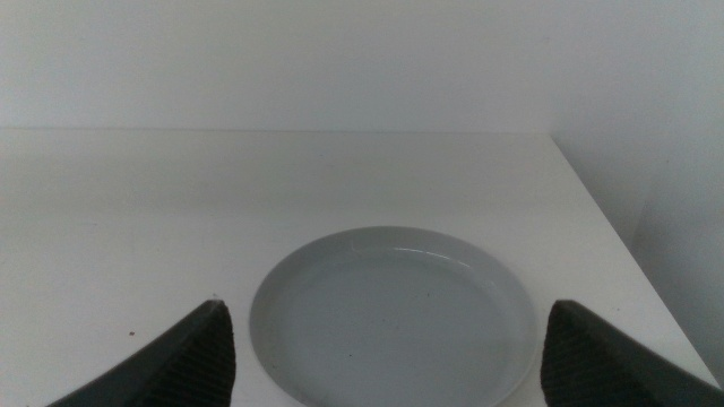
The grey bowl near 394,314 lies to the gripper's right.
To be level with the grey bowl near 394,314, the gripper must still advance 8 in.
